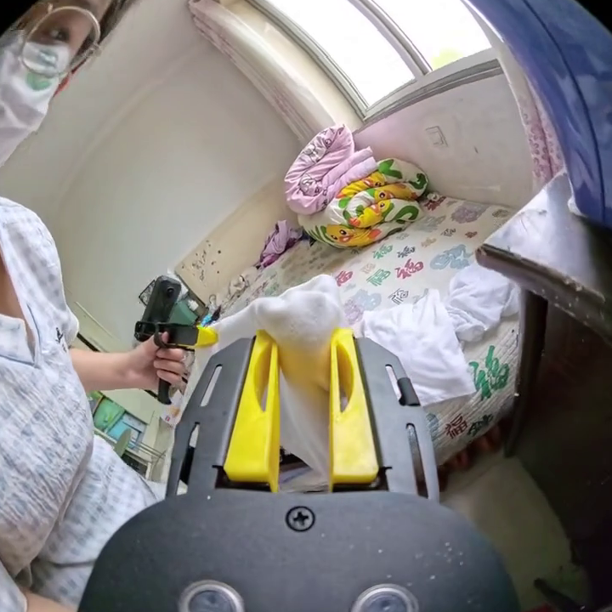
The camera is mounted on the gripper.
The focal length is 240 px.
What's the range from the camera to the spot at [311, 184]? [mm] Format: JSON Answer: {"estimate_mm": 1574}
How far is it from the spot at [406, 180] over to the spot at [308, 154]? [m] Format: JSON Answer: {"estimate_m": 0.719}
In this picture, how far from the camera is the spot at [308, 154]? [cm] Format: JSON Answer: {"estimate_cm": 151.3}
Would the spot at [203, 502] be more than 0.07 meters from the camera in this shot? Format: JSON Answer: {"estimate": false}
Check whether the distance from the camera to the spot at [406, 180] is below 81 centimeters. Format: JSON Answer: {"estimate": false}
